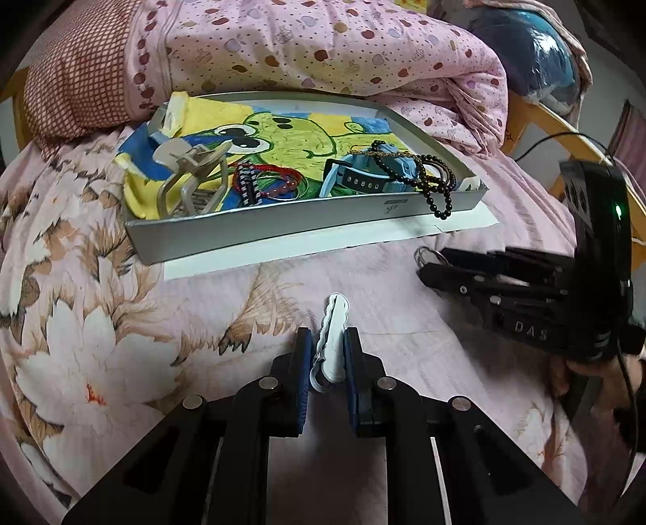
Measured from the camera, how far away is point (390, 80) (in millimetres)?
290

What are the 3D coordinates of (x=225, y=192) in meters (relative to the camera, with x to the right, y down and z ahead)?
(-0.076, -0.062, 0.175)

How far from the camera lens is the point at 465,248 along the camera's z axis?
205 mm

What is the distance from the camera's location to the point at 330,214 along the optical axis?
0.16 metres

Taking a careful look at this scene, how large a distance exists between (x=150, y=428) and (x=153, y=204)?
4.86 inches

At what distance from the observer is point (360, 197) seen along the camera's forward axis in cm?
15.7

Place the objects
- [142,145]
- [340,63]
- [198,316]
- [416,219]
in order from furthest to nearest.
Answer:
[340,63] → [416,219] → [142,145] → [198,316]

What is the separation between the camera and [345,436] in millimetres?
93

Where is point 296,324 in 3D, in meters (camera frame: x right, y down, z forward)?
(-0.014, 0.027, 0.124)

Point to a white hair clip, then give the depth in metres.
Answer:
[331, 339], 0.115 metres

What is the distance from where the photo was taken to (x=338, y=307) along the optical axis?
133 mm

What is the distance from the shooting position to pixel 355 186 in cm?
19.4

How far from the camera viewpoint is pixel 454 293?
149 millimetres

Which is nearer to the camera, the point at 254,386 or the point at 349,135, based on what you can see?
the point at 254,386

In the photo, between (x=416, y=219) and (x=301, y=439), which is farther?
(x=416, y=219)

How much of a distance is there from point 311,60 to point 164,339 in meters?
0.34

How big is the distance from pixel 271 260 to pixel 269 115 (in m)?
0.25

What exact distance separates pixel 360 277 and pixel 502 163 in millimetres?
510
